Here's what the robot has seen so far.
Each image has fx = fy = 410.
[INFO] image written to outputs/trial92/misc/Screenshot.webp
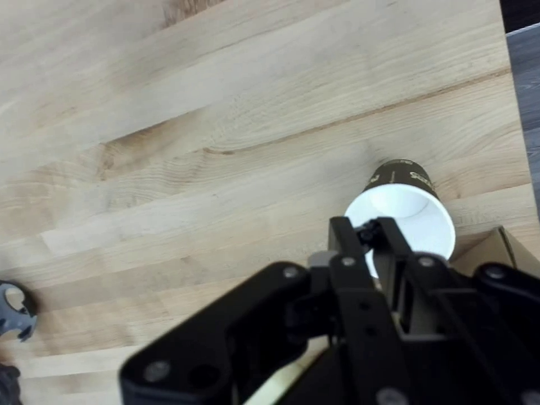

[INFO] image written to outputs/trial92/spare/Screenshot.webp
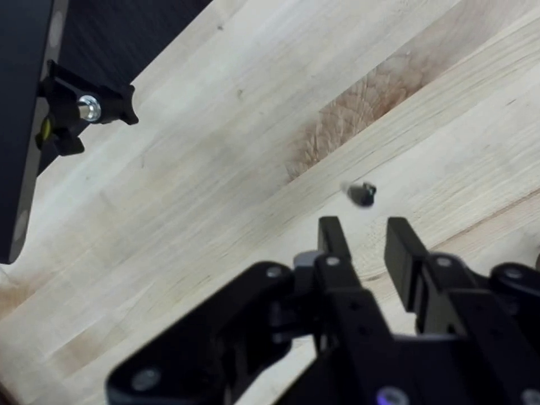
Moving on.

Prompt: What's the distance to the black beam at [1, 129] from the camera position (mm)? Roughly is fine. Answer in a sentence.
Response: I'd say 228 millimeters.

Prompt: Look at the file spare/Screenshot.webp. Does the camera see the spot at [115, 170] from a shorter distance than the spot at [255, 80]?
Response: no

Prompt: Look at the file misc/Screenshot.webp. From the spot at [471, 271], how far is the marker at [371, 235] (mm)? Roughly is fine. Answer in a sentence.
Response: The distance is about 268 millimeters.

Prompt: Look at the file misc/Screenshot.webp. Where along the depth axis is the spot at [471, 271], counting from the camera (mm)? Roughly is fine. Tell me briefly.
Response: 380 millimeters or so.

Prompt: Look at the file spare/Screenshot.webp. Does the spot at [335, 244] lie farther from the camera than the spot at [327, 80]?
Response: no

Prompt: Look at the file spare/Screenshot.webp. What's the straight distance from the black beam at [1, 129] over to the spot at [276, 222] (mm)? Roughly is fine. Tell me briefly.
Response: Looks like 289 millimeters.

